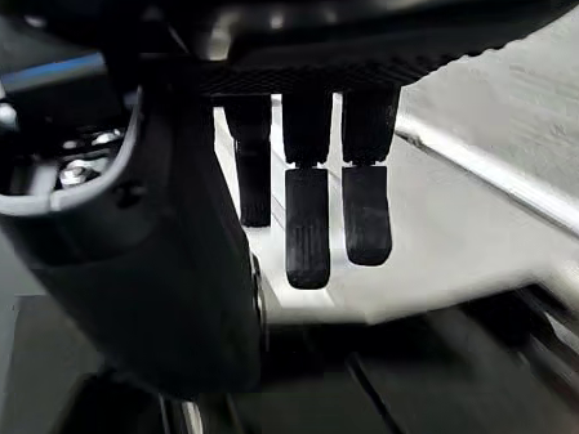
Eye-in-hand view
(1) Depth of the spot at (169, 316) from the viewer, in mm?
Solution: Its depth is about 62 mm.
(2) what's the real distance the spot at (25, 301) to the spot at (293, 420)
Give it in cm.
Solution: About 15.9 cm apart.
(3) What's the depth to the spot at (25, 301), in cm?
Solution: The camera is 21.1 cm from the spot at (25, 301).
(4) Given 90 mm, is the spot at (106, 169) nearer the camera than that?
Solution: yes
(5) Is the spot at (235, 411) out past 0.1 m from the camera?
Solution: yes
